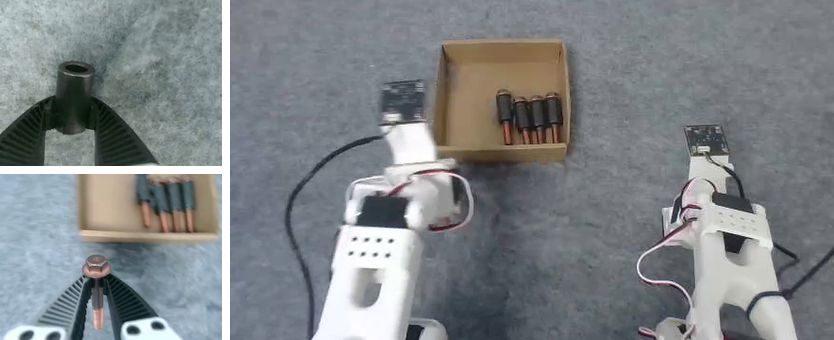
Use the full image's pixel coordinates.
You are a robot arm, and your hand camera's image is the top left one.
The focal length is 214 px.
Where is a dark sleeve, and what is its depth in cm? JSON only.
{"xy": [76, 79], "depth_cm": 9.9}
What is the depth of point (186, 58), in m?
0.122
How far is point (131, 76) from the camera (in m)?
0.124
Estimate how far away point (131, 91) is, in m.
0.126
